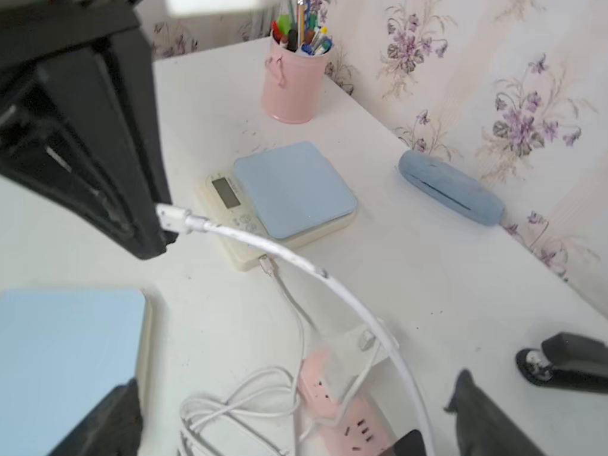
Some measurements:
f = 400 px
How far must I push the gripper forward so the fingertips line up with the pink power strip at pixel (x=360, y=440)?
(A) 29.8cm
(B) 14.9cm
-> (B) 14.9cm
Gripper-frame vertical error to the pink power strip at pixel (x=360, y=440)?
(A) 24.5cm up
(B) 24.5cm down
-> (B) 24.5cm down
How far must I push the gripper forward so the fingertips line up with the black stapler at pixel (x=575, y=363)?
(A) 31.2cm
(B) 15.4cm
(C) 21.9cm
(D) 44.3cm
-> (C) 21.9cm
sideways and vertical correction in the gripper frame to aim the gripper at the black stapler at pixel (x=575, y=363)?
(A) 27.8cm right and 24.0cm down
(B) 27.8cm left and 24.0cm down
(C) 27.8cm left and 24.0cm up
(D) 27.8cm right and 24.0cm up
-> (A) 27.8cm right and 24.0cm down
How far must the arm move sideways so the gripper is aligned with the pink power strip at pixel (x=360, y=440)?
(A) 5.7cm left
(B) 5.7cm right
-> (B) 5.7cm right
